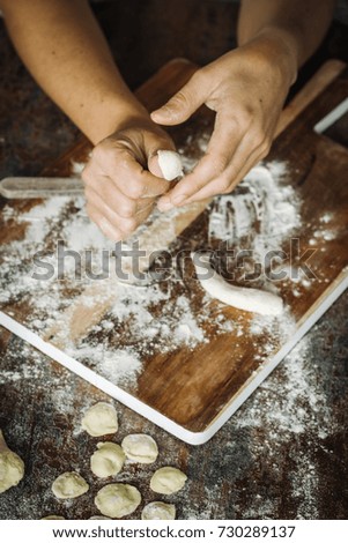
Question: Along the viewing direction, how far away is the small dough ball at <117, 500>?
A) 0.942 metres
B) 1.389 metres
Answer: A)

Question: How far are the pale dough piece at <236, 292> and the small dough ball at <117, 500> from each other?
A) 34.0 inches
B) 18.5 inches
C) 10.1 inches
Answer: C)

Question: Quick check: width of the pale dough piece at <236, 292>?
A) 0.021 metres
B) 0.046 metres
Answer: A)

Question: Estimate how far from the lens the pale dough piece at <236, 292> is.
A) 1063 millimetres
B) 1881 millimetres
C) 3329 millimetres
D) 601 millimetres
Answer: A)

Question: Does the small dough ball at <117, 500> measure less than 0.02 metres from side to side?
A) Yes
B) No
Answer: B)

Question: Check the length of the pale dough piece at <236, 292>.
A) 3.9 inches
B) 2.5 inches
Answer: A)

